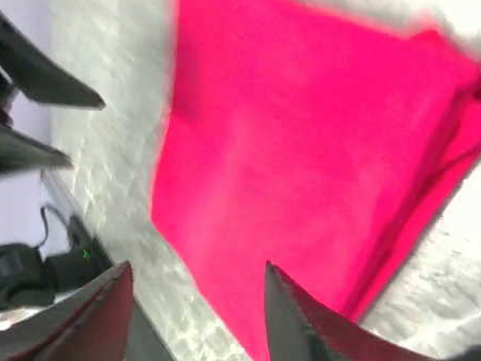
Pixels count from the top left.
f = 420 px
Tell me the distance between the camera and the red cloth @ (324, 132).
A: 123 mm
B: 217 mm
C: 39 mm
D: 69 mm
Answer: B
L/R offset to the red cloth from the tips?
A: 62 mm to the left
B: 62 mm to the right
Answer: B
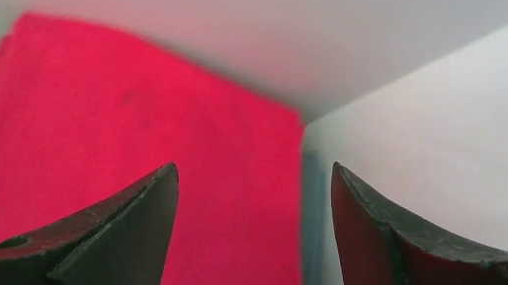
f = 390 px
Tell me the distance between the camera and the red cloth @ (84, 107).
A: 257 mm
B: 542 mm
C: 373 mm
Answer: A
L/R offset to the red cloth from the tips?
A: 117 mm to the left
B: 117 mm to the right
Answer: A
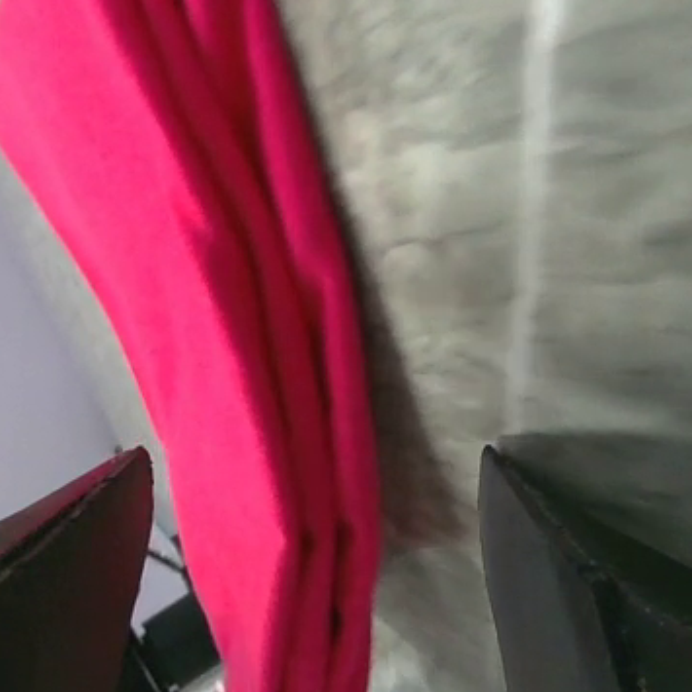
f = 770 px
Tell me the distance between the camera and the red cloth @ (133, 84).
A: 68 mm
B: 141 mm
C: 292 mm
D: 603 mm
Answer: B
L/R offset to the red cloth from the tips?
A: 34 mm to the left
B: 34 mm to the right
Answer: A
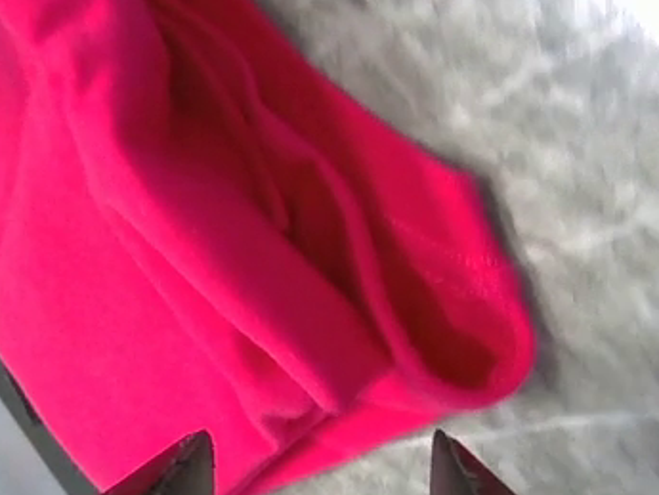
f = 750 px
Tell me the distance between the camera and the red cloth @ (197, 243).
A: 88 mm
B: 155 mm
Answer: B
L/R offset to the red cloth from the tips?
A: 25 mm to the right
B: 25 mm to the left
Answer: B
